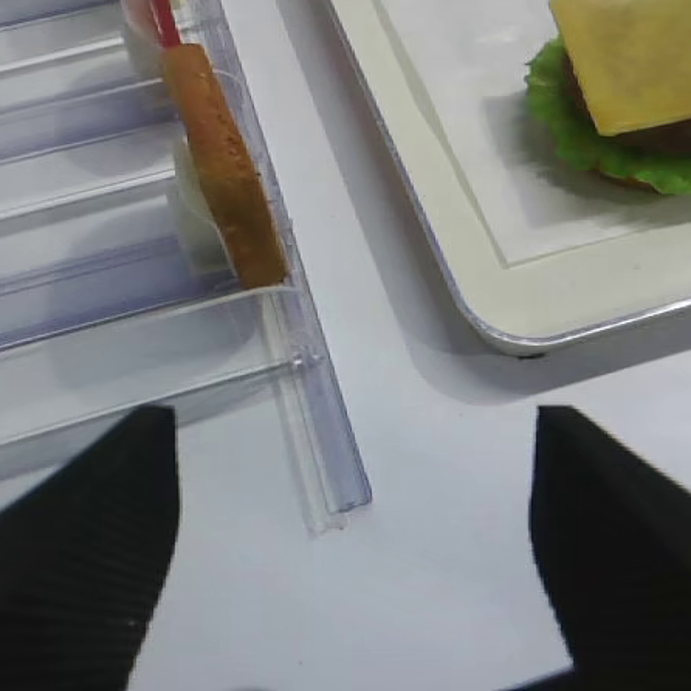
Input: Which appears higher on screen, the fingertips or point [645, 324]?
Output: point [645, 324]
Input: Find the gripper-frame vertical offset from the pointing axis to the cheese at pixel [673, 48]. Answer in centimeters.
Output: up by 4
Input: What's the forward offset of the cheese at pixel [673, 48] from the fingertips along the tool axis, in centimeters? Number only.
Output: 24
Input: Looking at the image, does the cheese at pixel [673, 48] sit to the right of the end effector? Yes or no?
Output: yes
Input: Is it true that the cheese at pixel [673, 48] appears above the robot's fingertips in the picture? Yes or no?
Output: yes
